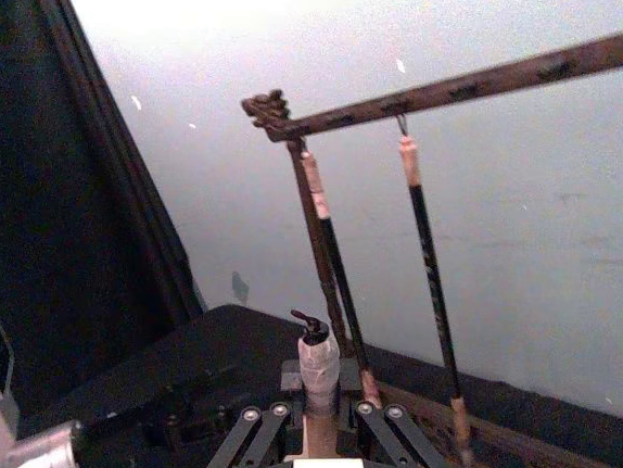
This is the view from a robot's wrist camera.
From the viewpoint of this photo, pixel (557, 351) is forty-three centimetres away.
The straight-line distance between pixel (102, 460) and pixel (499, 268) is forty-one centimetres.
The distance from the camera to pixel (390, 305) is fifty-seven centimetres.
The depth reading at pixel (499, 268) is forty-four centimetres.
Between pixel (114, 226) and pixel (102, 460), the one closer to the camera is pixel (102, 460).
